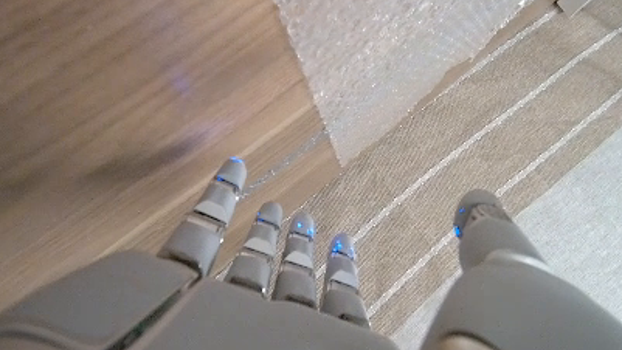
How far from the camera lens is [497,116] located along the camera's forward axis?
693 millimetres

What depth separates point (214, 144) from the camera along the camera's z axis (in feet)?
0.704

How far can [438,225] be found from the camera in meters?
0.627

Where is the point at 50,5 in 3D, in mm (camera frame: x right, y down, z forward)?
(-66, -39, 97)

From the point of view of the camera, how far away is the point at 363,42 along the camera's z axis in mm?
247

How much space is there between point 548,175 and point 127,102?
762 millimetres

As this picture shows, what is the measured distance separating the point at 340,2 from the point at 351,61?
7.1 centimetres

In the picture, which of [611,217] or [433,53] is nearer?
[433,53]

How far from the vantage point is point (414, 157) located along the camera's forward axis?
0.656m

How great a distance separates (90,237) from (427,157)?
58.1cm

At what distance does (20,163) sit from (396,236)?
22.11 inches

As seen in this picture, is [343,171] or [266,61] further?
[343,171]

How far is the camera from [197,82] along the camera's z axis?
0.159 meters

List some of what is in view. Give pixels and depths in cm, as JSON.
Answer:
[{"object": "wrap", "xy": [400, 16], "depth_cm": 25.5}]

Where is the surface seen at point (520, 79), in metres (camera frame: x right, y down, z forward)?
(0.435, -0.180, 0.719)

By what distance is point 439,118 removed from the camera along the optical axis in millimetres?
681

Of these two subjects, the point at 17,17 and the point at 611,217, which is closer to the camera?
the point at 17,17

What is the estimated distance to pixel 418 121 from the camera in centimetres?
67.5
